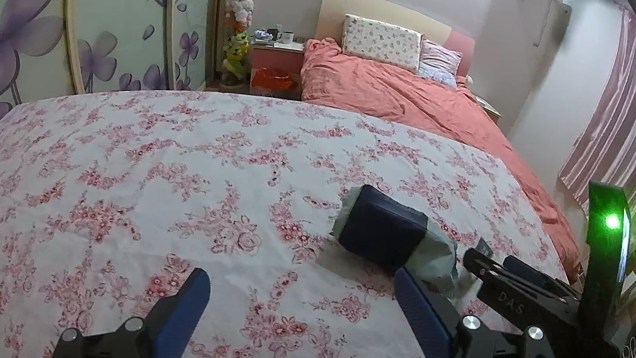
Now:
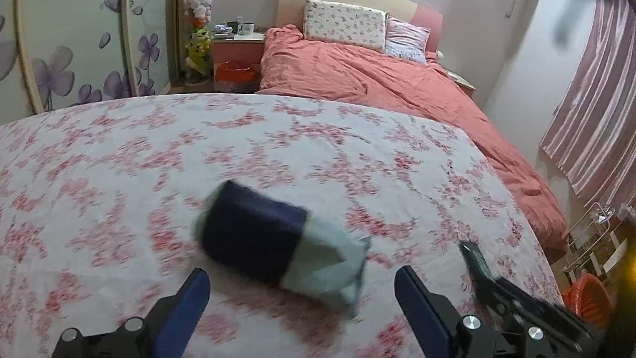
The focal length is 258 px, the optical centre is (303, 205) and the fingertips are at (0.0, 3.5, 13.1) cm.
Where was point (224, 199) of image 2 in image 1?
[362, 198]
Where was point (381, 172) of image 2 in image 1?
[449, 191]
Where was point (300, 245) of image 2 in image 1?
[423, 241]
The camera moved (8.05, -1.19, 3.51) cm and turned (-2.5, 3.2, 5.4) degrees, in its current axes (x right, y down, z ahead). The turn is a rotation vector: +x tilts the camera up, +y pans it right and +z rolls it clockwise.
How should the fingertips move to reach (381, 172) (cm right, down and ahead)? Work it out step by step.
Match in image 1: (449, 191)
Lens distortion: too large to triangulate
Depth by eye ~ 25.1 cm
Right of the camera ~ 7.8 cm
Down from the camera ~ -3.3 cm
Offset = (right, down, depth) - fingertips = (7.8, -3.3, 25.1) - (0.0, 3.5, 13.1) = (7.8, -6.8, 12.0) cm
Between the fingers? no
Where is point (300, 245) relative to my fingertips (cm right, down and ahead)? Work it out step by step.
Match in image 1: (423, 241)
Lens distortion: too large to triangulate
Depth by eye ~ 14.0 cm
Right of the camera = (x - centre x) * depth / focal length = (300 - 303) * 14.0 / 258 = -0.2 cm
Down from the camera = (y - centre y) * depth / focal length = (245 - 205) * 14.0 / 258 = 2.2 cm
Offset = (right, down, depth) - fingertips = (-0.2, 2.2, 14.0) - (0.0, 3.5, 13.1) = (-0.2, -1.3, 0.9) cm
Between the fingers? maybe
